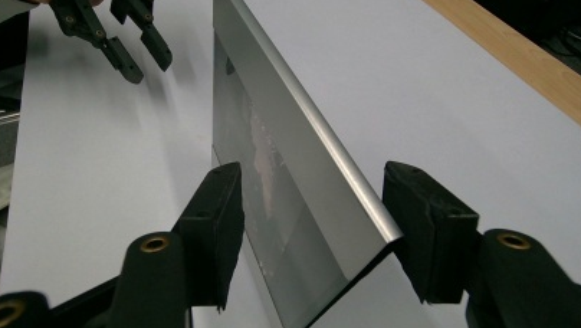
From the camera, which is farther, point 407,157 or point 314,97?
point 314,97

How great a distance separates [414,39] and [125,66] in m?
0.317

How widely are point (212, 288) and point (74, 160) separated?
0.901 ft

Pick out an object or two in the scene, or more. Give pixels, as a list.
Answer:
- panel [291, 180]

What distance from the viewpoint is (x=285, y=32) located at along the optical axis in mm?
385

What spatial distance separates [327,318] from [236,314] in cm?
6.0

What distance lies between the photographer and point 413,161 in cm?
27.6

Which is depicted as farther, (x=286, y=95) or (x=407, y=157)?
(x=407, y=157)

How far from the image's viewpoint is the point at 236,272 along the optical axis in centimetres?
22.3

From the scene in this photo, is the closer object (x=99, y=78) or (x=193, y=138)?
(x=193, y=138)

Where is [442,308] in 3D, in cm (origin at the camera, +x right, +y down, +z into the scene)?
(10.2, 9.8, 21.1)

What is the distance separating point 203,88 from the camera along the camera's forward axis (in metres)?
0.330

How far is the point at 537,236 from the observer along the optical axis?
23.9cm

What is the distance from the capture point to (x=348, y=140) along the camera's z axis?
28.9 centimetres

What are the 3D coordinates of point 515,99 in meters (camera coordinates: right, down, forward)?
(0.228, -0.065, 0.317)

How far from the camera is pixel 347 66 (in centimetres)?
34.8

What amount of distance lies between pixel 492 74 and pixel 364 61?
5.39 inches

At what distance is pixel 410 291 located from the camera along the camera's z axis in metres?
0.216
